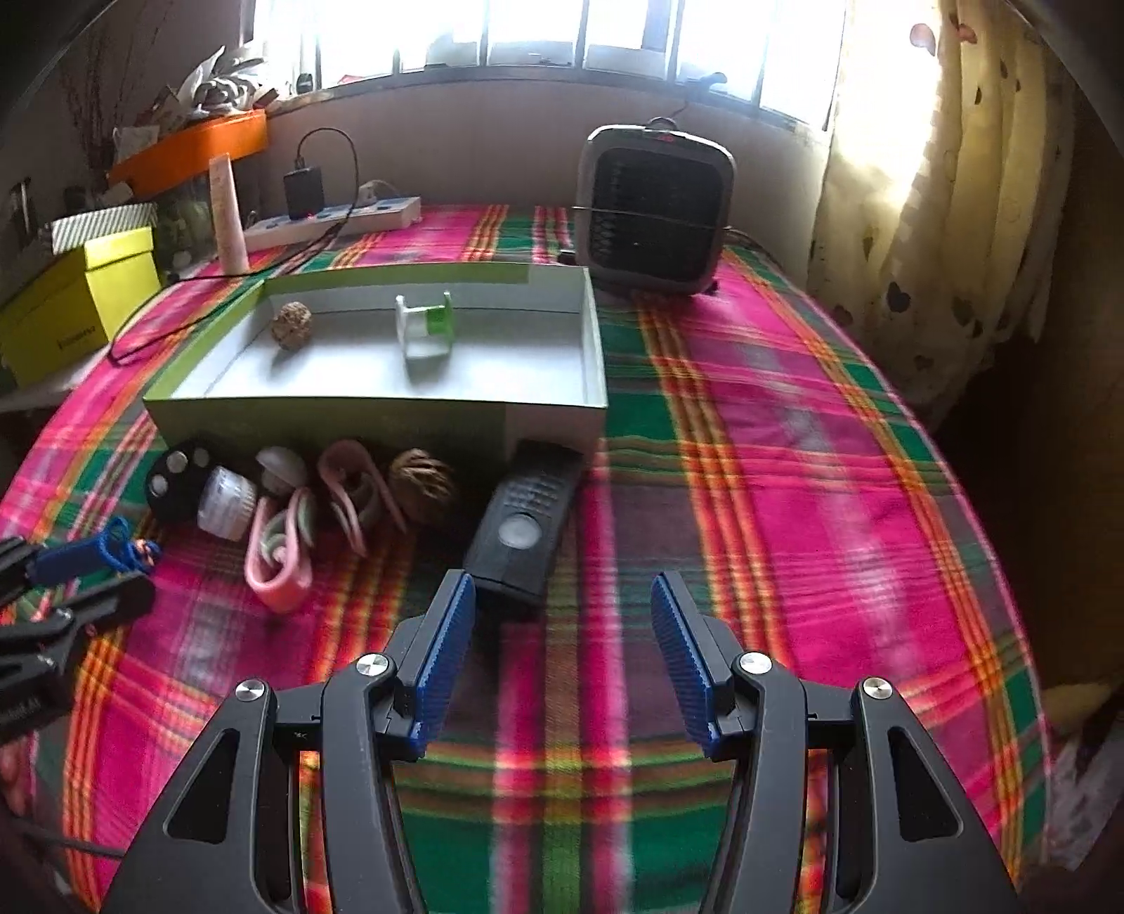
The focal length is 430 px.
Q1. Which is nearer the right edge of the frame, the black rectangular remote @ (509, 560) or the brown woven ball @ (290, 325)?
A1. The black rectangular remote

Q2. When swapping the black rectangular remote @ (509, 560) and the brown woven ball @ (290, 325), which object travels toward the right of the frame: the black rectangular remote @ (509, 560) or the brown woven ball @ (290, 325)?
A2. The brown woven ball

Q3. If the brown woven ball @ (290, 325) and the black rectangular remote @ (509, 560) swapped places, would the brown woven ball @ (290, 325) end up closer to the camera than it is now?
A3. Yes

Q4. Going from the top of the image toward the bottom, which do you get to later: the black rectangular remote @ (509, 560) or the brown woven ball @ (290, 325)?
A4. The black rectangular remote

